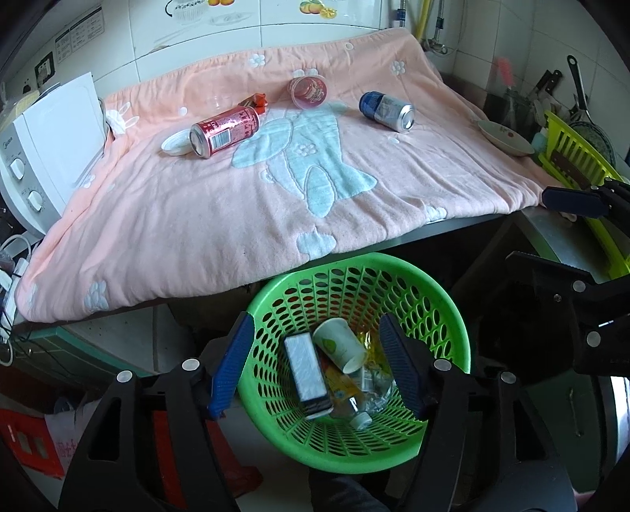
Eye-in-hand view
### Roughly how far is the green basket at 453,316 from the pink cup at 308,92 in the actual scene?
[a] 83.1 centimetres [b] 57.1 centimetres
b

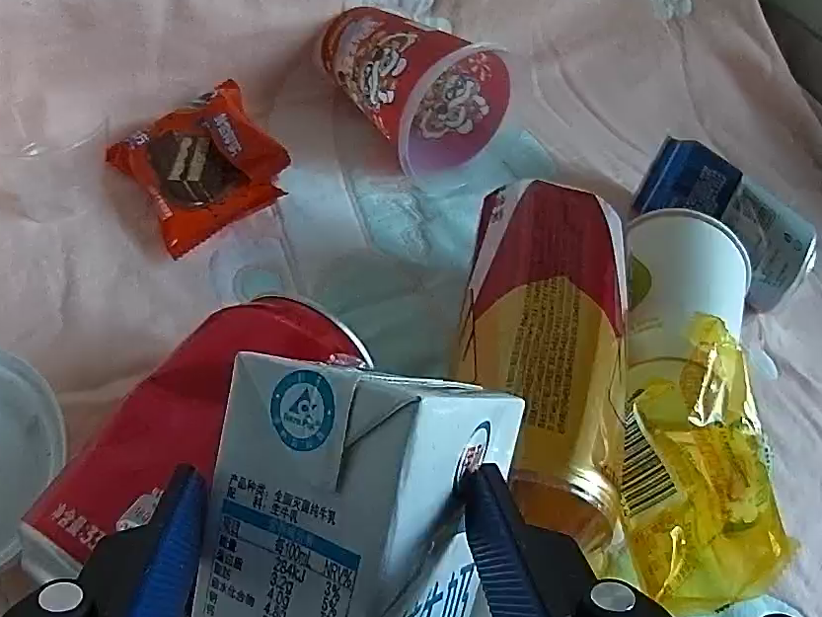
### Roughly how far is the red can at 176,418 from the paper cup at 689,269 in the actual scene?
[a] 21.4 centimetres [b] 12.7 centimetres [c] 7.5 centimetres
a

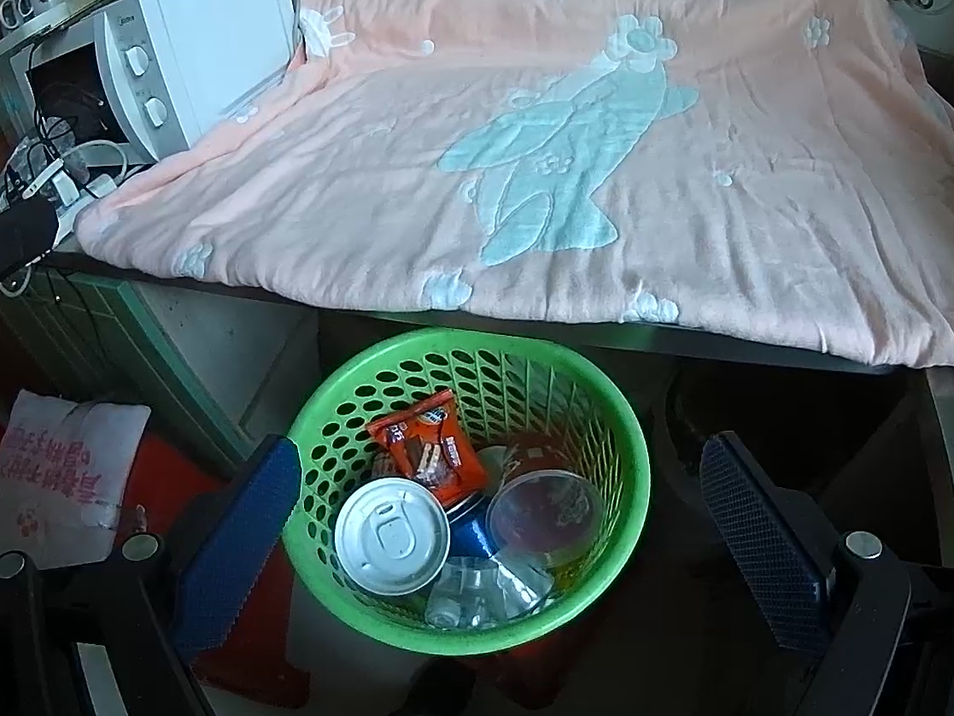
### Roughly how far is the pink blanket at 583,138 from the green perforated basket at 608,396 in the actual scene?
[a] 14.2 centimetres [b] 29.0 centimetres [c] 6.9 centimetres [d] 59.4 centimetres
b

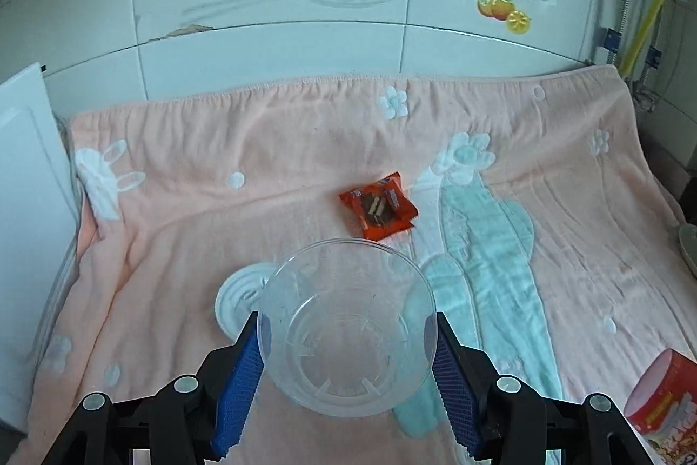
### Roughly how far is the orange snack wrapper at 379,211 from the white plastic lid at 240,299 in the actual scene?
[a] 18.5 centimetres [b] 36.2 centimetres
a

